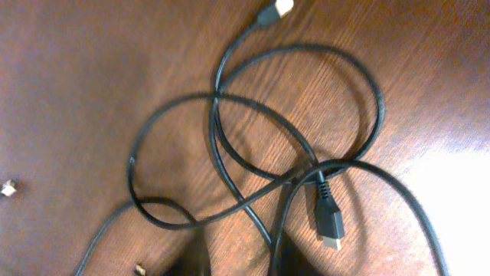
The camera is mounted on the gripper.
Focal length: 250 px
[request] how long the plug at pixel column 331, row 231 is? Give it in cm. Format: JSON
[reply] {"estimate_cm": 5.5}
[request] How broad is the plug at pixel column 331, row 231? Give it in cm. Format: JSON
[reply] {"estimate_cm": 2.1}
